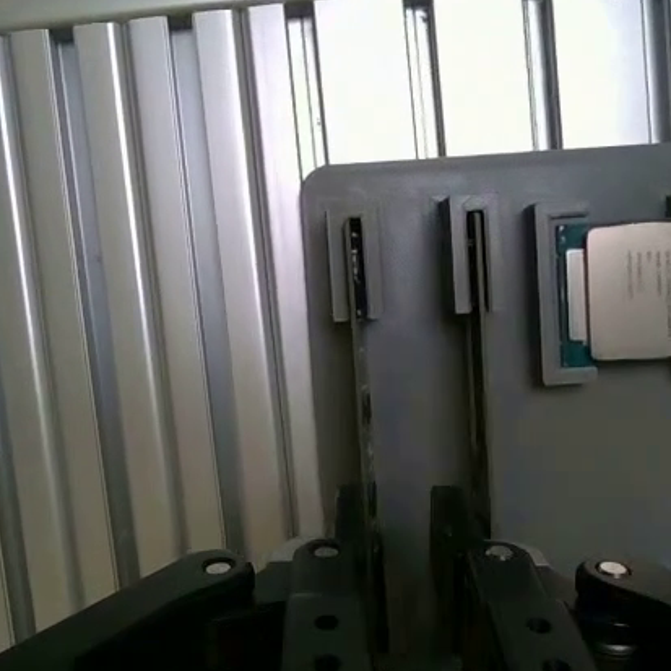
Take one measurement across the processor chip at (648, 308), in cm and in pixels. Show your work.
Physical span ≈ 4.2 cm
Endpoints: (644, 223), (651, 357)
Apparent span = sqrt((651 - 644)^2 + (357 - 223)^2) = 134 px
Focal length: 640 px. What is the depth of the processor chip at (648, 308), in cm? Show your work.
Distance from the camera = focal length * physical span / apparent span = 640 * 4.2 / 134 = 20.1 cm
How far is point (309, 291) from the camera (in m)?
0.216
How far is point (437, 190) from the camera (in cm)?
21.0
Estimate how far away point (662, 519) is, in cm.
21.6
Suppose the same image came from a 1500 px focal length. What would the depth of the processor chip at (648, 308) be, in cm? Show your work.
Distance from the camera = focal length * physical span / apparent span = 1500 * 4.2 / 134 = 47.0 cm
